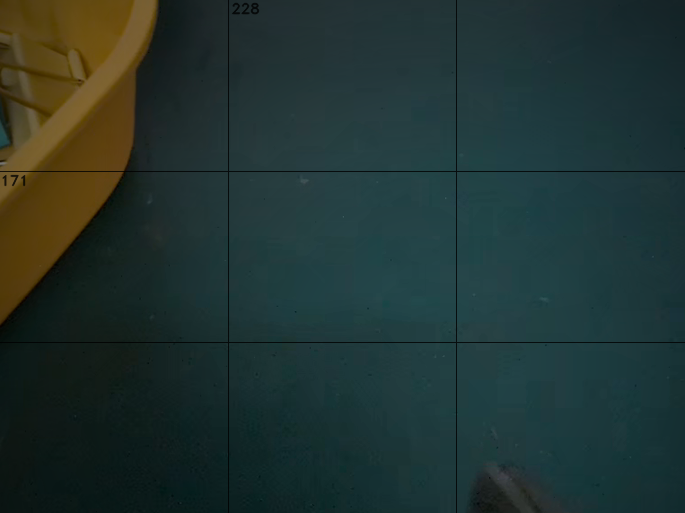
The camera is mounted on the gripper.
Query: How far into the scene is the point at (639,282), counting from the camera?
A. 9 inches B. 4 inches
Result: A.
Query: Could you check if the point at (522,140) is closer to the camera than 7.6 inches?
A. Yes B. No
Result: B.
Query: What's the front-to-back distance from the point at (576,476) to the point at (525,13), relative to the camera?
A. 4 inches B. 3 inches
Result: A.
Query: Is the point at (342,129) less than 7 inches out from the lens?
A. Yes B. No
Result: B.
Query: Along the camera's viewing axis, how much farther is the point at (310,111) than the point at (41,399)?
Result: 3 inches.
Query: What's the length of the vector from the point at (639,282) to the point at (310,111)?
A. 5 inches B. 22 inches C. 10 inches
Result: A.
